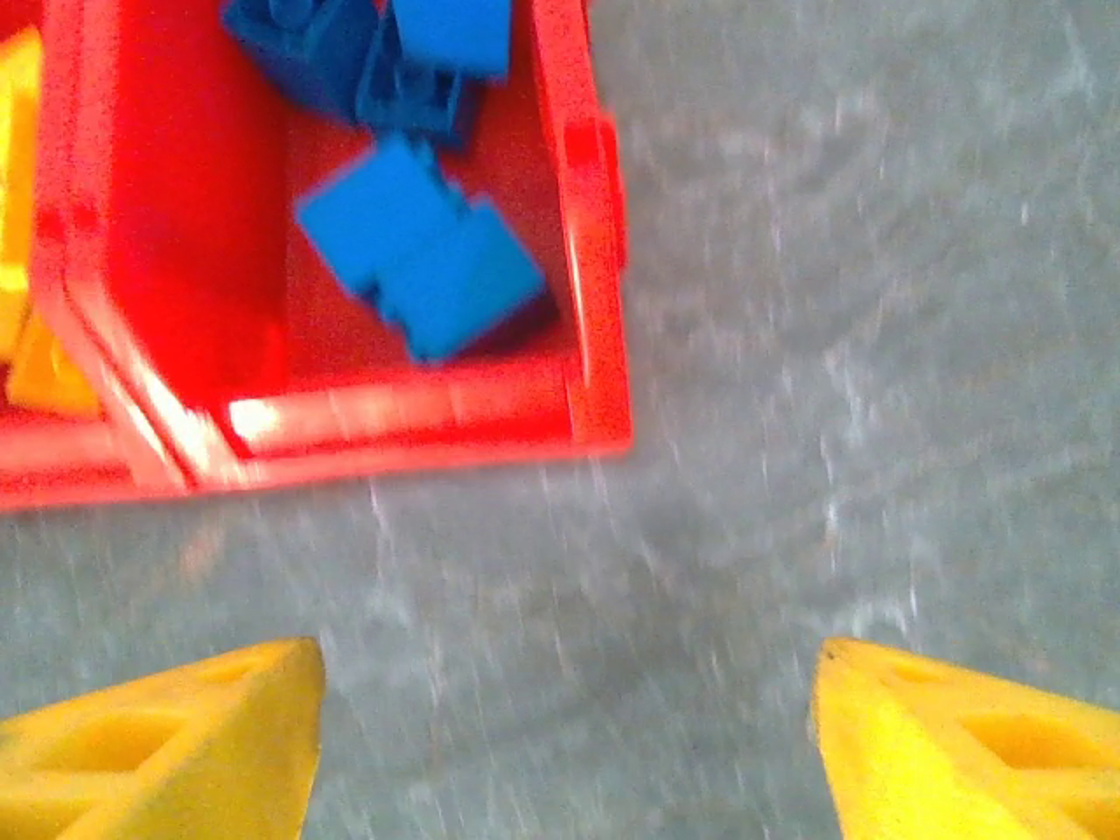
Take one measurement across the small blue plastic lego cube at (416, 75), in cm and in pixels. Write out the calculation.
Physical span: about 3.6 cm
Edge pixels: (366, 61), (480, 95)
Span in pixels = sqrt((480 - 366)^2 + (95 - 61)^2) = 119 px
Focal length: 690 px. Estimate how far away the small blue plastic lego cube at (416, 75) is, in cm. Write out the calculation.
Distance = focal length * physical span / span in pixels = 690 * 3.6 / 119 = 20.9 cm
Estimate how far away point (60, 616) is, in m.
0.220
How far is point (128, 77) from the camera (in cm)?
16.2
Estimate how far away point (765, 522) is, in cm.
19.9
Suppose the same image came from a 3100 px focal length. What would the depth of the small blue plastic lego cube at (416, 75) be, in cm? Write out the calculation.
Distance = focal length * physical span / span in pixels = 3100 * 3.6 / 119 = 93.8 cm
